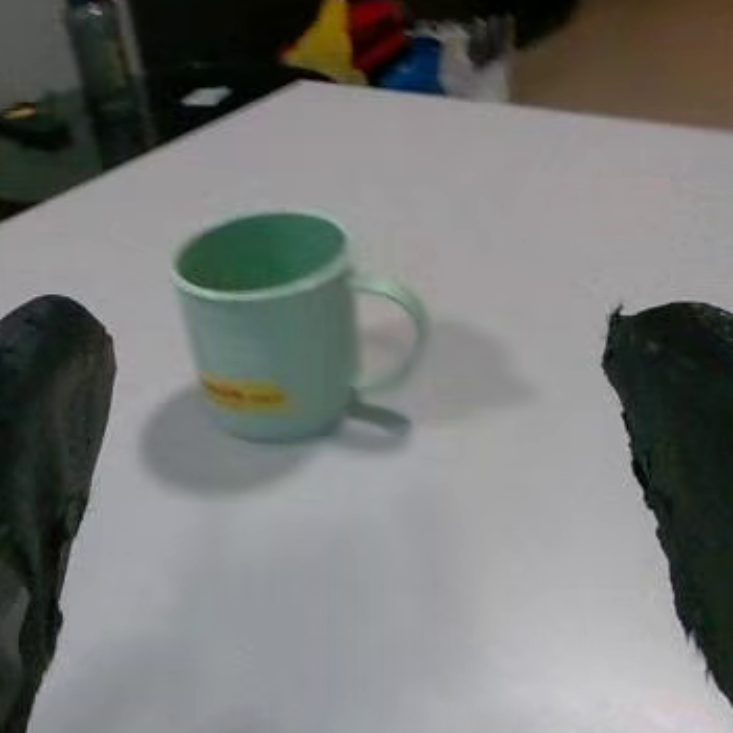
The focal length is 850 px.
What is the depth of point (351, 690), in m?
0.26
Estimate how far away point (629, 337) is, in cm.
9.7
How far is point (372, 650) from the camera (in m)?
0.27
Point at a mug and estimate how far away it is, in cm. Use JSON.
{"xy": [272, 320], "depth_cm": 31.1}
